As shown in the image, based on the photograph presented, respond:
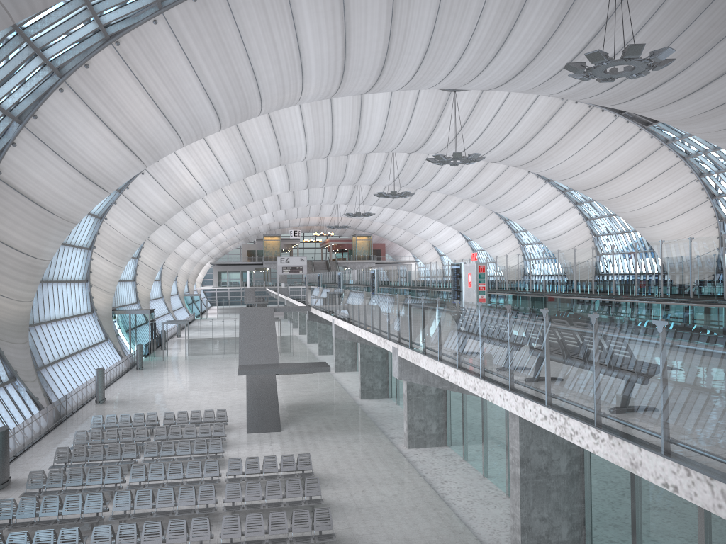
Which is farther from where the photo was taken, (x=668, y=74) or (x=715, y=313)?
(x=668, y=74)

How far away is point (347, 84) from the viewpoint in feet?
103

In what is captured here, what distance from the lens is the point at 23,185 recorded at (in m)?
25.2

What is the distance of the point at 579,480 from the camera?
14257 mm

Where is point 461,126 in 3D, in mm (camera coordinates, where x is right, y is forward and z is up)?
(6647, 42558, 9862)

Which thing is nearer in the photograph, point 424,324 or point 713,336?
point 713,336

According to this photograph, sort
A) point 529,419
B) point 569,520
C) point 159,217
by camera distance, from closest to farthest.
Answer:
point 529,419
point 569,520
point 159,217

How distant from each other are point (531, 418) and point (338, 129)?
132 ft

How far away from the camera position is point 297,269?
3307 centimetres

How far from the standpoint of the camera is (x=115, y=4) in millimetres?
20678

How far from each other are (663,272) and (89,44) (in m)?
20.0

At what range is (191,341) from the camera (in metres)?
50.9

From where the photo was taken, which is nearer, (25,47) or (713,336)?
(713,336)

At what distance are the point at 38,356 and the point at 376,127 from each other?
27.1m

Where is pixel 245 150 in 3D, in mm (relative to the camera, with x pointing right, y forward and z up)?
(-8307, 44514, 8609)

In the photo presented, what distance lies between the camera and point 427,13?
2673 centimetres

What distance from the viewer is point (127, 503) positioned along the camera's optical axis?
55.7 ft

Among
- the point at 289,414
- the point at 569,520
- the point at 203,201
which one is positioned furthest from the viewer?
the point at 203,201

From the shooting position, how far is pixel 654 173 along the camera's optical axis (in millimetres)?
49663

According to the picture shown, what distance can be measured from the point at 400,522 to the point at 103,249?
3437cm

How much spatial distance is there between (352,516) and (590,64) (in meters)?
25.3

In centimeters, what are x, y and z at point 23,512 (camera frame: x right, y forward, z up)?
(-862, 1594, -610)

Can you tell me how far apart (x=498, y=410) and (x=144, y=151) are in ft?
63.8
